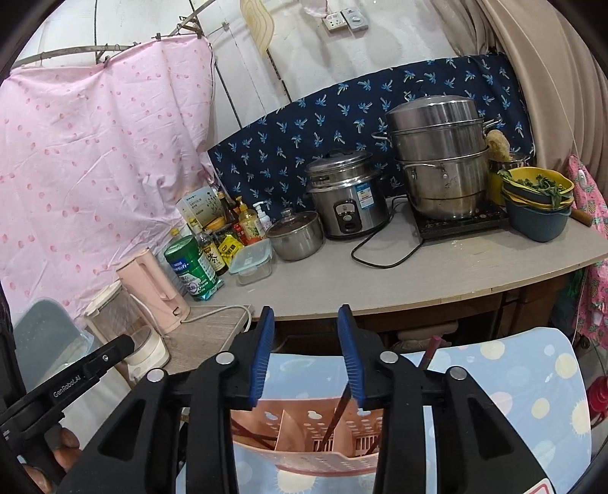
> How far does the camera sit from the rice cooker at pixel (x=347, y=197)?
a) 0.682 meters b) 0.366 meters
a) 0.682 meters
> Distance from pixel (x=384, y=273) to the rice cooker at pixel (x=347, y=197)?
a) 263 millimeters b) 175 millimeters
a) 263 millimeters
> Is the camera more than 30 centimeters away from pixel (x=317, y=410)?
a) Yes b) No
b) No
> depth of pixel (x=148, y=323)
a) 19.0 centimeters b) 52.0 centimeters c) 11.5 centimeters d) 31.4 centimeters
b) 52.0 centimeters
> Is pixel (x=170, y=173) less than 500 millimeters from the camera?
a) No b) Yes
a) No
